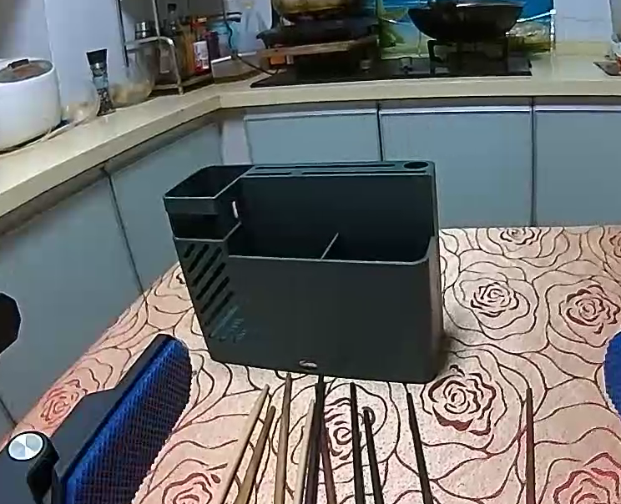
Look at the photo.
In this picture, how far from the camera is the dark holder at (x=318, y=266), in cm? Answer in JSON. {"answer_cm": 37.4}
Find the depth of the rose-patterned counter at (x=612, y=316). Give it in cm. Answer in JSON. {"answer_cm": 41.5}
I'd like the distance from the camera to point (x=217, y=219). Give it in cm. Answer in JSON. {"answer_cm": 39.4}
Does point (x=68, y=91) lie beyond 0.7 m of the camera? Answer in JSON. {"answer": true}
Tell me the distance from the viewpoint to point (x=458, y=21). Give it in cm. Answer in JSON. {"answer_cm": 114.4}
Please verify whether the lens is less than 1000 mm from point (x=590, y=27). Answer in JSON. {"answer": false}
